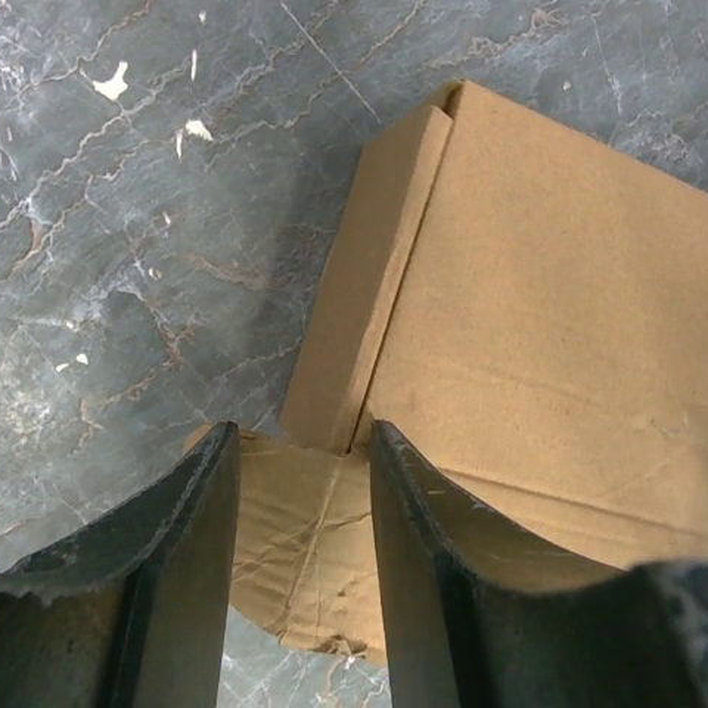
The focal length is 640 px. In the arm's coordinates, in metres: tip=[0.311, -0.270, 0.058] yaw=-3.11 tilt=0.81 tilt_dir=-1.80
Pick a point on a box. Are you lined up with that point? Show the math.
Box: pixel (568, 320)
Spot straight below the gripper: (263, 400)
Offset right in the picture ≈ 0.069 m
Offset up in the picture ≈ 0.026 m
Picture right, in the arm's axes = (cos(yaw), sin(yaw)) = (cos(-3.11), sin(-3.11)) = (-1.000, -0.032)
Picture up, in the arm's axes = (-sin(yaw), cos(yaw)) = (0.032, -1.000)
Move = offset right · picture right + offset up · picture up = 0.069 · (-1.000, -0.032) + 0.026 · (0.032, -1.000) = (-0.068, -0.028) m
Target = tip + move = (0.311, -0.270) + (-0.068, -0.028) = (0.243, -0.298) m
Distance to move = √((-0.068)² + (-0.028)²) = 0.074 m
Lined up (within 0.02 m)? 0.074 ≥ 0.02, so no
